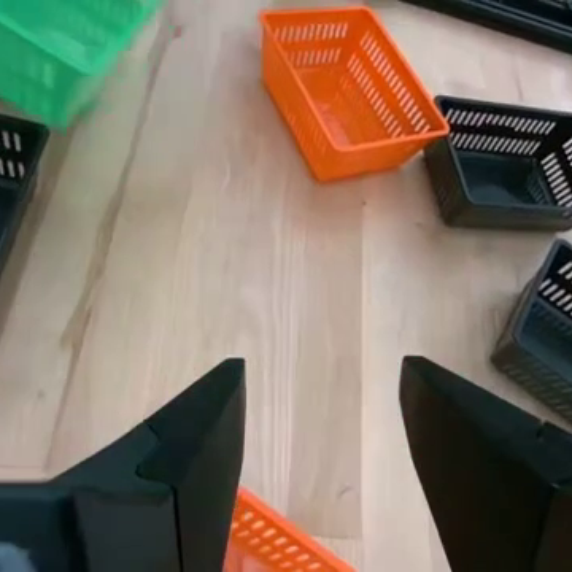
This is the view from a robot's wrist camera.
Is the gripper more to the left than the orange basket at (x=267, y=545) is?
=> no
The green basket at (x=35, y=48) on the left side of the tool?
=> yes
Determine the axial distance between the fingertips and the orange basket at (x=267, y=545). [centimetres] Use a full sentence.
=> Along the tool axis, the orange basket at (x=267, y=545) sits beyond the tool tip by 11.2 cm.
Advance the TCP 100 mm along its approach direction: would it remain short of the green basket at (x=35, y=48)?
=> yes
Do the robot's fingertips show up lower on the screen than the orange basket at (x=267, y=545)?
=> No.
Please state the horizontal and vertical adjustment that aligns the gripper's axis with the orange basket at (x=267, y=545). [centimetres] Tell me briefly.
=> It's 1.3 cm to the left and 16.8 cm down.
